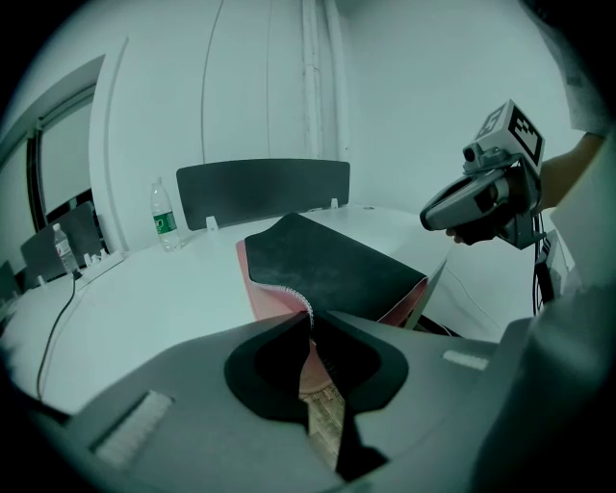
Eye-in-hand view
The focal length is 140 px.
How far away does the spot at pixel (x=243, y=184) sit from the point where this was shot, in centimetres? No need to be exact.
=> 51cm, roughly.
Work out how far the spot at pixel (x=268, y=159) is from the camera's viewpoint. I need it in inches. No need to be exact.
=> It's roughly 20in from the lens.
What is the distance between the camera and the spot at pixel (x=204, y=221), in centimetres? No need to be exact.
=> Depth: 48cm.
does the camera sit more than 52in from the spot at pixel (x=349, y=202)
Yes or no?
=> no
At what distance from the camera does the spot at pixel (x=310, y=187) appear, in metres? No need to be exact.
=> Roughly 0.66m from the viewpoint.
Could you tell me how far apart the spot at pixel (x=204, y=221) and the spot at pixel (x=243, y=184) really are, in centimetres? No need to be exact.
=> That's roughly 21cm.
